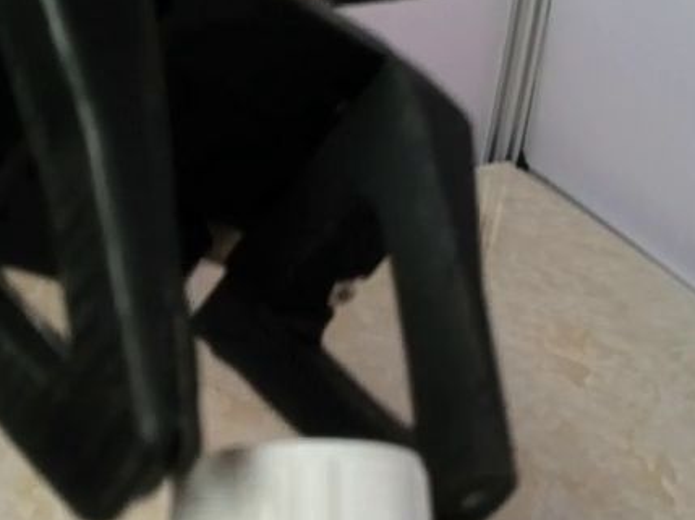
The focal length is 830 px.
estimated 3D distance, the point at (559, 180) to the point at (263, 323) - 845 mm.
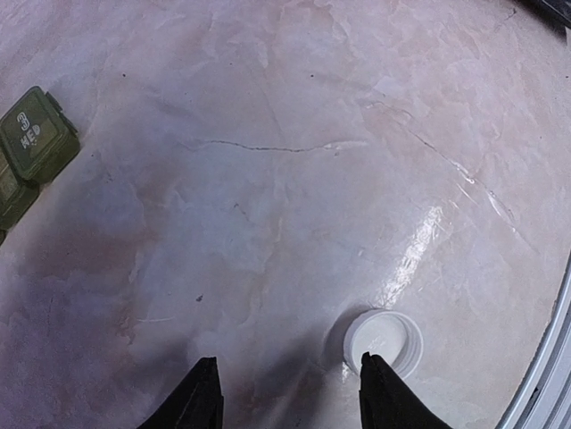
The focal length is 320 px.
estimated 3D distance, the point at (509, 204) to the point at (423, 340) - 84 mm.
